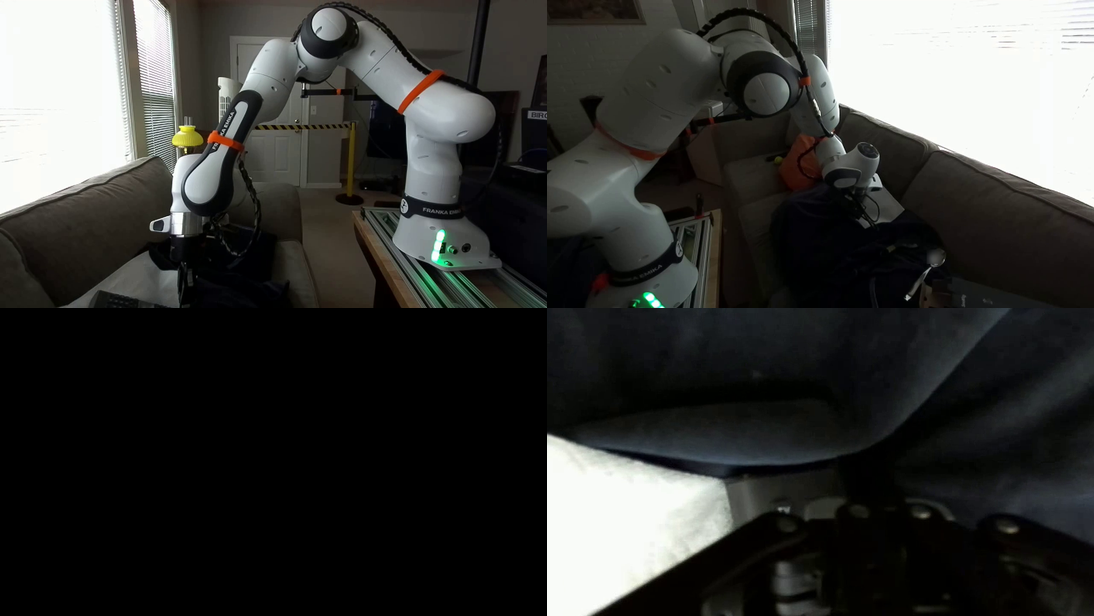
Give the 3D distance separating the surface at x=798, y=445 and the surface at x=898, y=583. [m] 0.067 m.
What is the distance between the camera and the surface at x=812, y=411? [m] 0.159 m.
From this vantage point, how far off is the surface at x=798, y=445? [m] 0.155 m.
